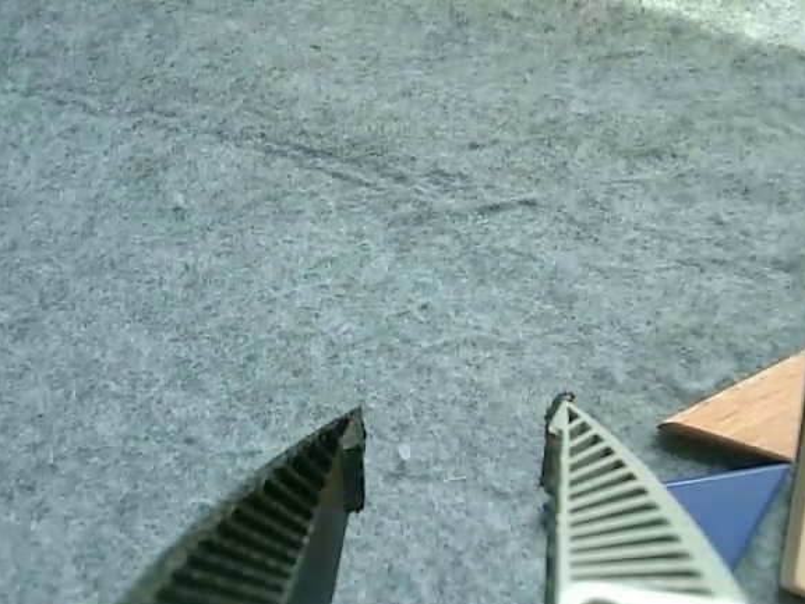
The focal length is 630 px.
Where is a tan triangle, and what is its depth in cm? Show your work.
Location: (748, 410)
Endpoints: (734, 386), (770, 459)
Apparent size = sqrt((770 - 734)^2 + (459 - 386)^2) = 81 px
Real size: about 2.1 cm
Distance from the camera = focal length * real size / apparent size = 630 * 2.1 / 81 = 16.3 cm
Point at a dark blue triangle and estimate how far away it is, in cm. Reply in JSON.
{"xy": [727, 504], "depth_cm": 16.7}
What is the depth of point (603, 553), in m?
0.09
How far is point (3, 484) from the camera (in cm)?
19.7
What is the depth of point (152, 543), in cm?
18.6
